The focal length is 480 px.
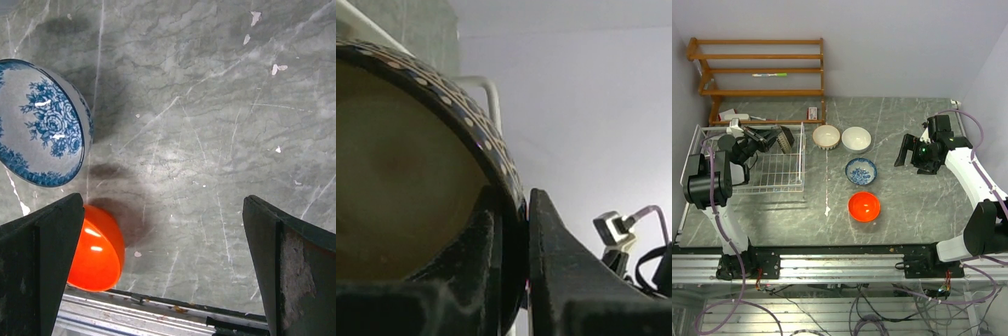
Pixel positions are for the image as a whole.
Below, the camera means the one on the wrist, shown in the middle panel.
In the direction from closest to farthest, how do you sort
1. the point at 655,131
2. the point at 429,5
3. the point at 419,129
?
the point at 419,129, the point at 429,5, the point at 655,131

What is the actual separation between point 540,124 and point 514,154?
8.1 cm

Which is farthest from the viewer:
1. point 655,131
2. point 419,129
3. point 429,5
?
point 655,131

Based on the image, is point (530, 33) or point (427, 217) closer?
point (427, 217)

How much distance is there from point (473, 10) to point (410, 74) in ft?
2.665

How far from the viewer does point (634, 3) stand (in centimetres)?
83.3

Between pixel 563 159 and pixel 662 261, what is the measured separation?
1.256ft

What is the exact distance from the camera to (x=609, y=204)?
0.946 metres

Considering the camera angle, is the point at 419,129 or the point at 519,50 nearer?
the point at 419,129

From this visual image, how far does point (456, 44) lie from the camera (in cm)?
91.7

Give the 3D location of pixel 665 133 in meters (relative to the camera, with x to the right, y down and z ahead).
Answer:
(0.324, -0.071, 0.939)

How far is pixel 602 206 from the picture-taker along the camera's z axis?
3.108 feet

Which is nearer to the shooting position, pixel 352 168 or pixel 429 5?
pixel 352 168

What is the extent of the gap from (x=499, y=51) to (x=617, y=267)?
1.858ft

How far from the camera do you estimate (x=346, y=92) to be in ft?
0.509

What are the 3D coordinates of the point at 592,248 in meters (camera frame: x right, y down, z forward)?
(0.177, 0.158, 0.948)

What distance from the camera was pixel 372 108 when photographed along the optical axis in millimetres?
160

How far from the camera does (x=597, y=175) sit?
0.950 metres

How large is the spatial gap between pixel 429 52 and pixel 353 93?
561mm

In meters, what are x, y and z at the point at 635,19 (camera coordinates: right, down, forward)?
(0.258, -0.292, 0.910)

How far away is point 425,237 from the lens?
0.171 m

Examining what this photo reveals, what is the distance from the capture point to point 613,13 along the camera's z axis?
88.5 centimetres
